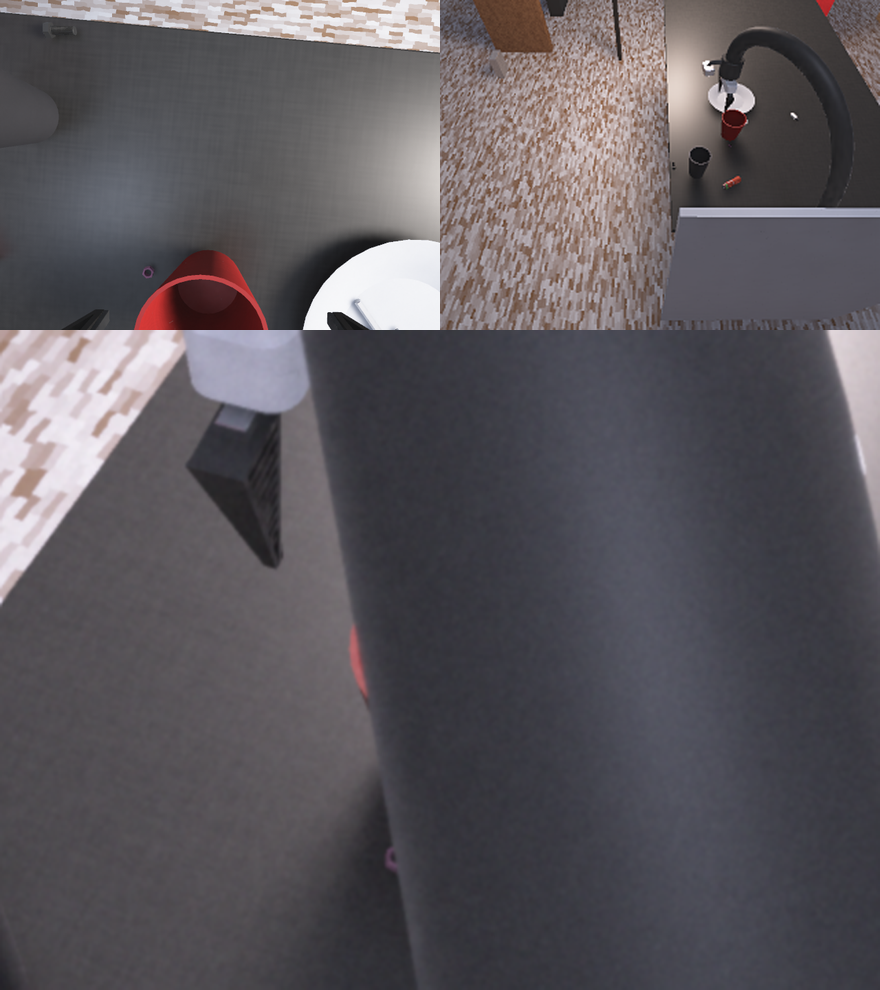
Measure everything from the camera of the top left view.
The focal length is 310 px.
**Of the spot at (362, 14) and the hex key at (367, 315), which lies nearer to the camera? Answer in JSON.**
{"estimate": "hex key at (367, 315)"}

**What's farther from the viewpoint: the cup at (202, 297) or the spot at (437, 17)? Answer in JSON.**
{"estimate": "spot at (437, 17)"}

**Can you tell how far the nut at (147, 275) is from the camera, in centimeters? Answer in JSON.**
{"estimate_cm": 29.6}

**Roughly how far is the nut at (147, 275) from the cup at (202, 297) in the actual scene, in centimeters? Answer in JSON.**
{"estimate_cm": 5.8}

